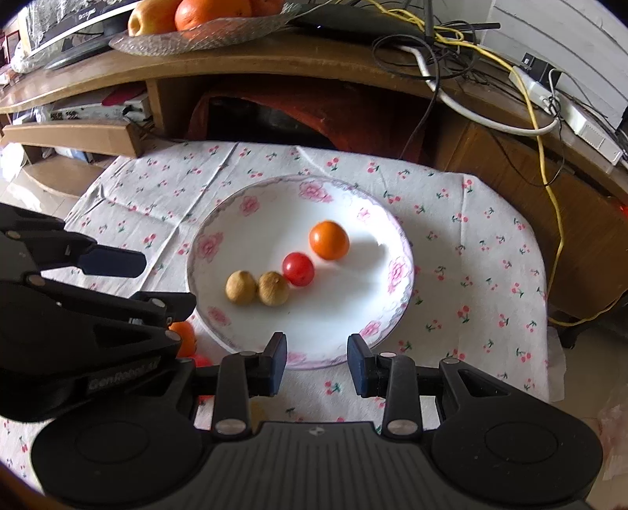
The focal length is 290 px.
For the pale tan round fruit @ 240,287 to get to the white plate @ 360,293, it must be dragged across the image to the right.
camera-frame move from the red tomato @ 297,268 to the pale tan round fruit @ 240,287: 0.043 metres left, 0.015 metres down and 0.010 metres back
